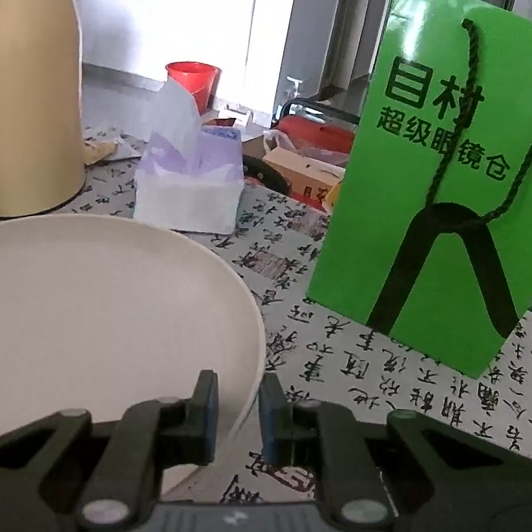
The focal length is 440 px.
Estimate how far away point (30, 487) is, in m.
0.057
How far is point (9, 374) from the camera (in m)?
0.187
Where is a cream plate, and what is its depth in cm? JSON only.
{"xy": [66, 311], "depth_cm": 20.9}
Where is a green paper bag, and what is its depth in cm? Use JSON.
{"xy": [441, 279], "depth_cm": 32.3}
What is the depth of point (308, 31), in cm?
261.2
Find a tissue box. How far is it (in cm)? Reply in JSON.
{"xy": [191, 194], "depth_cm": 41.8}
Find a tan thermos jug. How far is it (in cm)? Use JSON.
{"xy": [10, 57], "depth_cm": 32.3}
